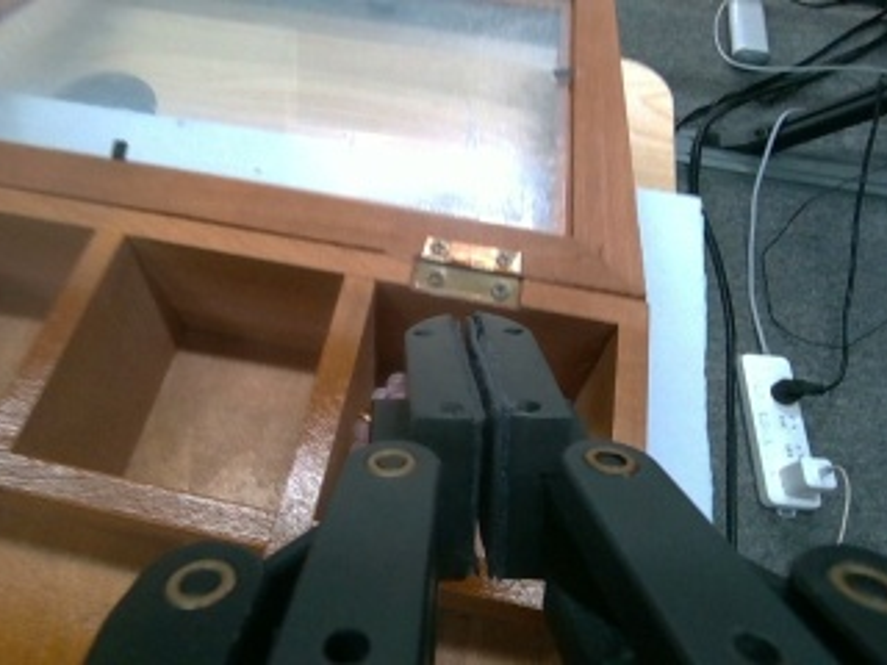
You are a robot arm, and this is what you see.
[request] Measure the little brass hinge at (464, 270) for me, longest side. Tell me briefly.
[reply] 0.025 meters end to end.
